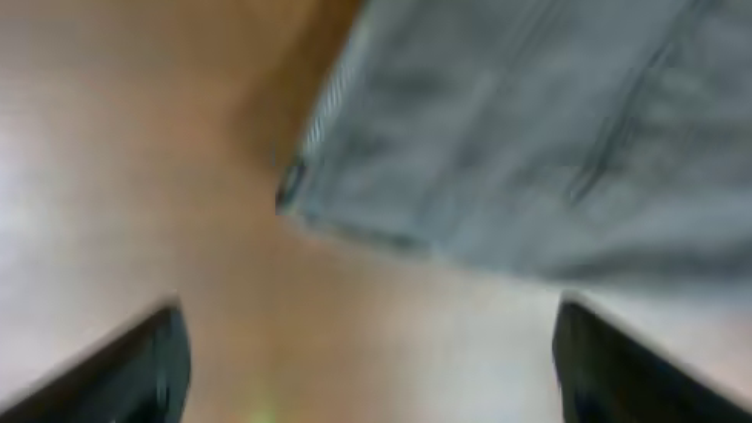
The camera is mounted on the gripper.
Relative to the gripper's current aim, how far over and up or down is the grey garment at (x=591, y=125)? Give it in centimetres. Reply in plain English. For a straight-on approach to the grey garment at (x=591, y=125), shift the end effector 7.8 cm right and 0.1 cm up.
